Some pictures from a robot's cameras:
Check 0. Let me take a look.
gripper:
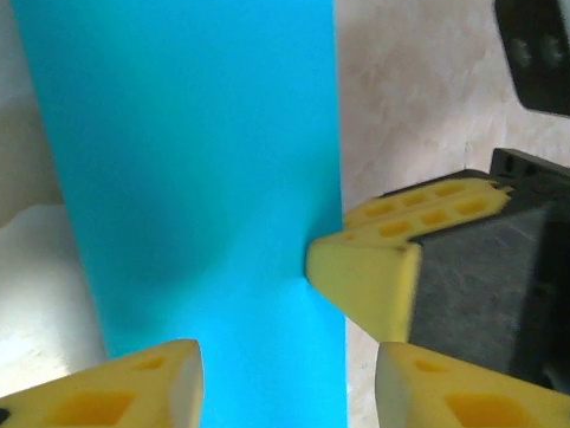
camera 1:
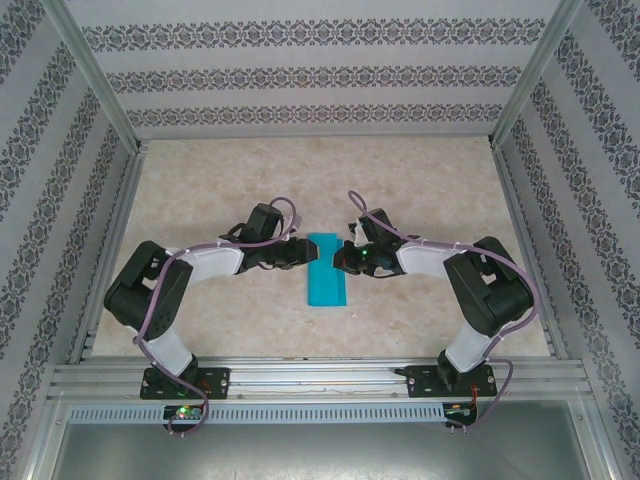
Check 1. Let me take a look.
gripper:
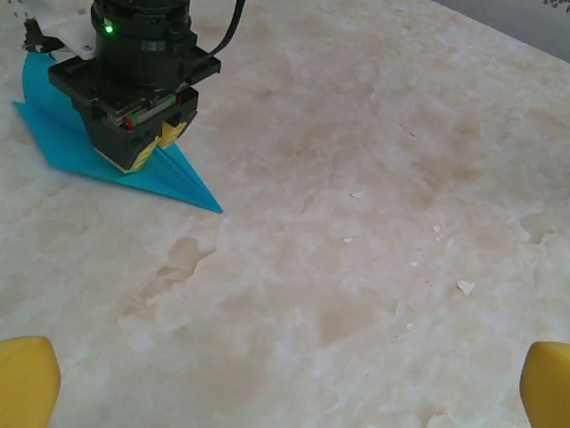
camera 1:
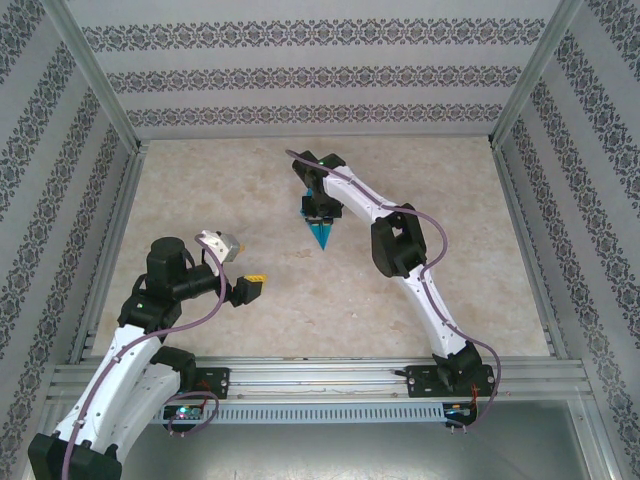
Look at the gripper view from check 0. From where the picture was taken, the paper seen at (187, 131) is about 11 cm away.
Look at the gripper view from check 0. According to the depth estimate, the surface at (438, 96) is 26 cm from the camera.
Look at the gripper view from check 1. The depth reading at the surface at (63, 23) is 32 cm.
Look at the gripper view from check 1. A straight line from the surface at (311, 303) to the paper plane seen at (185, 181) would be 14 cm long.
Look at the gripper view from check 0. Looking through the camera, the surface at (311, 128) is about 14 cm away.
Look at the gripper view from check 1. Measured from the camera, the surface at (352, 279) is 35 cm away.
